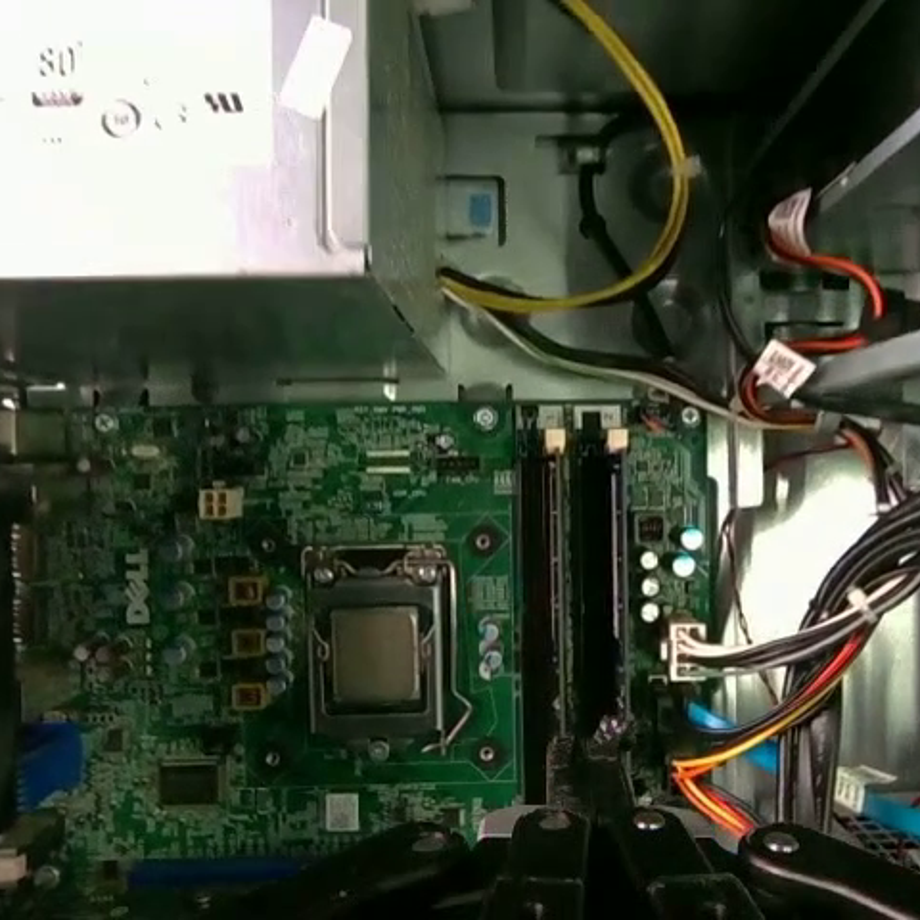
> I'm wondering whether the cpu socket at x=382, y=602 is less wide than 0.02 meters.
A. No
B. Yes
A
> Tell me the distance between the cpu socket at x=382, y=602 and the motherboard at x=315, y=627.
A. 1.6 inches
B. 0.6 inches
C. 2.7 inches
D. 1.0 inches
D
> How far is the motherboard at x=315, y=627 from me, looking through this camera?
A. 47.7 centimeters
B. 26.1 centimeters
B
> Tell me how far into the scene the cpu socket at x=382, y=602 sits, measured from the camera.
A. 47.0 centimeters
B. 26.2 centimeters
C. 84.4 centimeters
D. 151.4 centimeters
B
